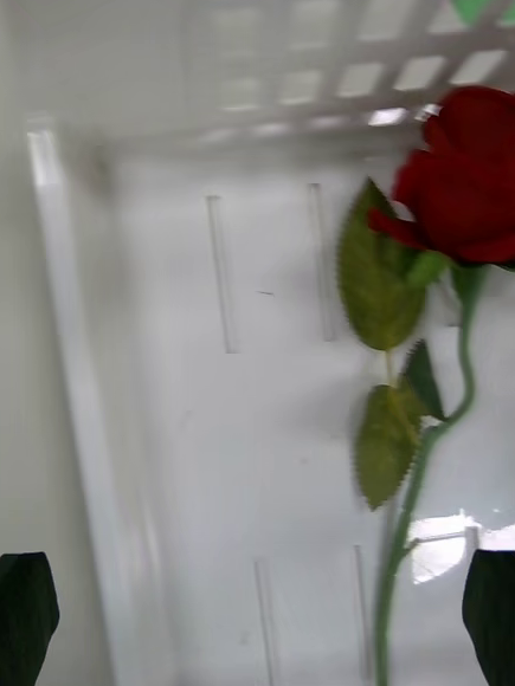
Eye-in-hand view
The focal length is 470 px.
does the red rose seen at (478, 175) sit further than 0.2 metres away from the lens No
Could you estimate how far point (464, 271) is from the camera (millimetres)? 208 millimetres
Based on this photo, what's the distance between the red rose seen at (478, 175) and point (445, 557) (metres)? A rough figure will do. 0.18 metres
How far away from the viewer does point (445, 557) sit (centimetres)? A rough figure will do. 23 centimetres
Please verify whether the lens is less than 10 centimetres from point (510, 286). No
